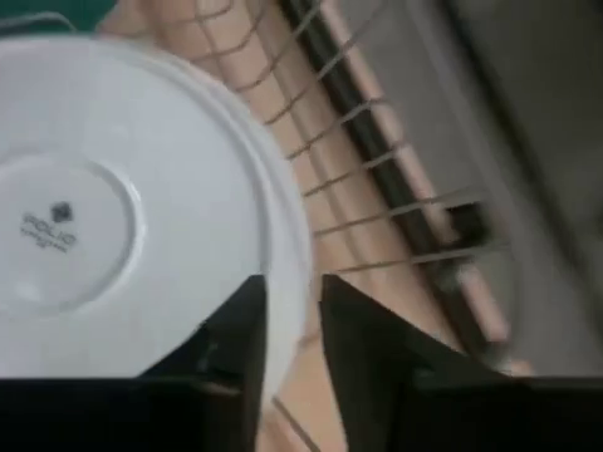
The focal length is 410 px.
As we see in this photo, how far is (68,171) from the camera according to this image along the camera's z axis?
168mm

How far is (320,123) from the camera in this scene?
291 millimetres

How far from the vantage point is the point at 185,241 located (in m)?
0.171

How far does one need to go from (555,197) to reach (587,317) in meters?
0.434

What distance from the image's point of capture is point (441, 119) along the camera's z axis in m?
1.408

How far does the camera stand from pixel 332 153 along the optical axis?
0.292m

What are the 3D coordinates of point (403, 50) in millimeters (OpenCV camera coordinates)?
(338, -585, 1390)

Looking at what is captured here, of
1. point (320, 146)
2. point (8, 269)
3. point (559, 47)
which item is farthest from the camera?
point (559, 47)

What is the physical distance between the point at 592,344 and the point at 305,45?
65.99 inches

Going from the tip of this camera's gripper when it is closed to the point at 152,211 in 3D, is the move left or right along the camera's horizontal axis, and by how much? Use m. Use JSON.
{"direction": "left", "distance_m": 0.066}

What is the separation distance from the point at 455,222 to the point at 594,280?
156.8cm

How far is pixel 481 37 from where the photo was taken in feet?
4.940

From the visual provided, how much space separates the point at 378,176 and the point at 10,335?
238 millimetres

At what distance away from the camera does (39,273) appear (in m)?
0.157

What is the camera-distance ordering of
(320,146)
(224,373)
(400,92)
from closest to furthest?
(224,373), (320,146), (400,92)

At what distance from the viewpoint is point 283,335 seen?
177mm

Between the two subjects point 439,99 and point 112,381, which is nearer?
point 112,381

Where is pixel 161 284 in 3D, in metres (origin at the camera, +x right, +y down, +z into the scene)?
(-0.059, 0.024, 0.166)

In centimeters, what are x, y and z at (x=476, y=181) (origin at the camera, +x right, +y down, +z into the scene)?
(58.7, -15.1, 142.8)

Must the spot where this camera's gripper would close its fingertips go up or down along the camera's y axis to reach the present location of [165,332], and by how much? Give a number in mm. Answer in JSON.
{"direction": "down", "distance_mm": 25}

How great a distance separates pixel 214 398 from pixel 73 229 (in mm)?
155

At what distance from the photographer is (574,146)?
5.221ft

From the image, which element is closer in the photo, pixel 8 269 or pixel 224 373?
pixel 224 373

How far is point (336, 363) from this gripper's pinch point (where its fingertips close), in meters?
0.023

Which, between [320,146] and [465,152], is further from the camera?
[465,152]

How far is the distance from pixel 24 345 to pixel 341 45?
0.864 ft

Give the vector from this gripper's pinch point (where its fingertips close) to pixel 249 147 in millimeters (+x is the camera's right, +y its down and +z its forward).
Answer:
(-25, -53, 73)
